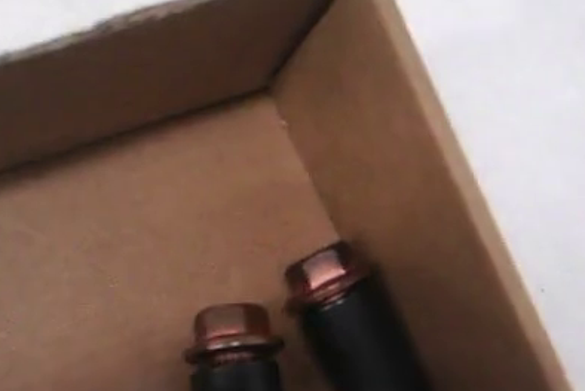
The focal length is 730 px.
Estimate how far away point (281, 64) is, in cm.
16.2
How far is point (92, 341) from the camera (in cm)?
15.8
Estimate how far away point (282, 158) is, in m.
0.178
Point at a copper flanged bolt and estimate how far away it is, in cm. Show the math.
Location: (324, 265)
Edge pixels: (310, 256), (334, 299)
Apparent size = sqrt((334 - 310)**2 + (299 - 256)**2) = 49 px
Physical size ~ 1.0 cm
Distance = focal length * physical size / apparent size = 730 * 1.0 / 49 = 14.9 cm
